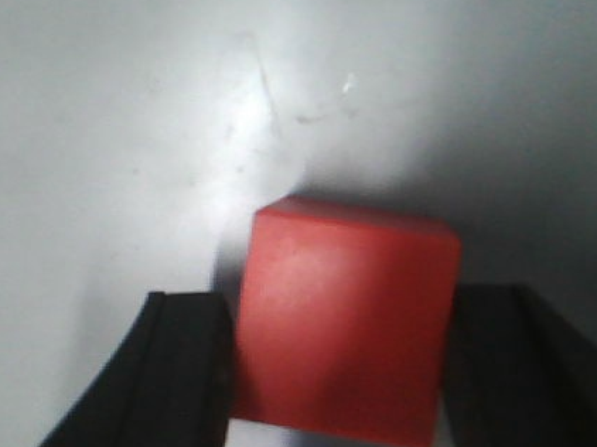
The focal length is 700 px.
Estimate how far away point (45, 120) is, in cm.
15.9
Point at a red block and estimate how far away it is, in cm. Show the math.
Location: (347, 287)
Edges: (240, 305), (443, 337)
Size in pixels = sqrt((443 - 240)^2 + (337 - 305)^2) = 206 px
Actual size: about 3.1 cm
Depth = focal length * actual size / size in pixels = 700 * 3.1 / 206 = 10.5 cm
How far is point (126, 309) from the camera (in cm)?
15.6
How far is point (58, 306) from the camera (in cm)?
15.8
